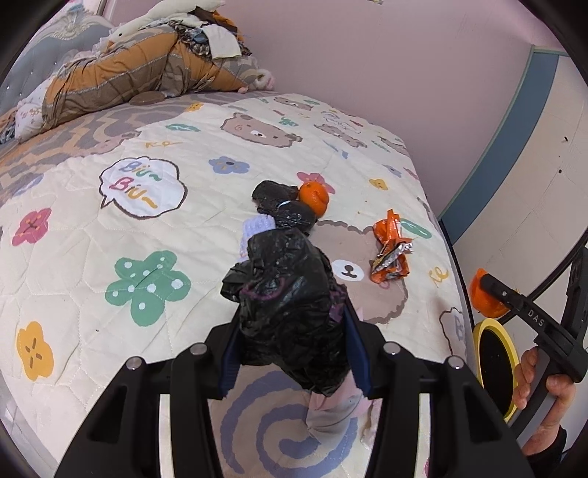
Question: How far away from the viewer does the surface at 442,316 sit? In millimetres, please. Tell me briefly.
Answer: From where the picture was taken, the surface at 442,316 is about 286 millimeters away.

Question: From this vantage point, how far off is the surface at 308,385? In millimetres, please. Tell me briefly.
Answer: The camera is separated from the surface at 308,385 by 97 millimeters.

Question: Please compute the straight-line distance between the surface at 308,385 and the surface at 412,157. In millimetres, please. Tell me briefly.
Answer: The surface at 308,385 and the surface at 412,157 are 1792 millimeters apart.

Question: Find the distance between the surface at 239,375 and the camera. In millimetres, please. Tell me briefly.
Answer: The range from the camera to the surface at 239,375 is 165 millimeters.

